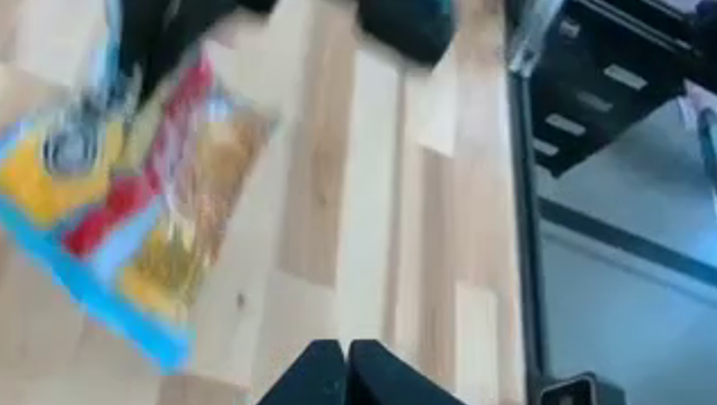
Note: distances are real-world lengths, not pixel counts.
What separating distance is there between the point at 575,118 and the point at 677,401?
1.093 meters

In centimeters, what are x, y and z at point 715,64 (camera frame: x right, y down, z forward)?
(37.6, -14.5, 83.3)

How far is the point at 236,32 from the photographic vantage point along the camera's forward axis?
1.678 feet

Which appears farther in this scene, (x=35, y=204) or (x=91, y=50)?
(x=91, y=50)

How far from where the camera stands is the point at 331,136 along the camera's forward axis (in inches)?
19.98

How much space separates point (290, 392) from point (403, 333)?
0.375 m

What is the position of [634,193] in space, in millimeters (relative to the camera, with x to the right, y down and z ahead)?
(729, -21, 2059)

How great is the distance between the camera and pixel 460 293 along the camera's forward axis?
496 mm

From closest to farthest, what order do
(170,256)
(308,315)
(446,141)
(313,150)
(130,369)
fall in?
(170,256)
(130,369)
(308,315)
(313,150)
(446,141)

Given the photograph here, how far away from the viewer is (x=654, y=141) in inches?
88.96

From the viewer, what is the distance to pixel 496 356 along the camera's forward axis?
1.587ft

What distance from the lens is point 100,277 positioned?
0.269 metres

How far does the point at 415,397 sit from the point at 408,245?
411mm

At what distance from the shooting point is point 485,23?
686mm

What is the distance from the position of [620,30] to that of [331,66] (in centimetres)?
38.3

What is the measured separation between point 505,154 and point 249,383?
0.310 m

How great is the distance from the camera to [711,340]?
6.190 feet

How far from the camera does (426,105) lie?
1.909 feet

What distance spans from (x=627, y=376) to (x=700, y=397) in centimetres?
22.4

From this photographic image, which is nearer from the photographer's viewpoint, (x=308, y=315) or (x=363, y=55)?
(x=308, y=315)

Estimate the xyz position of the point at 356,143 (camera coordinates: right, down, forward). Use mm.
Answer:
(-4, -40, 517)

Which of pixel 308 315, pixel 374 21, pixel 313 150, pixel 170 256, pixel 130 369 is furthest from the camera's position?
pixel 313 150

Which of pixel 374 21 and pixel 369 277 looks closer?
pixel 374 21
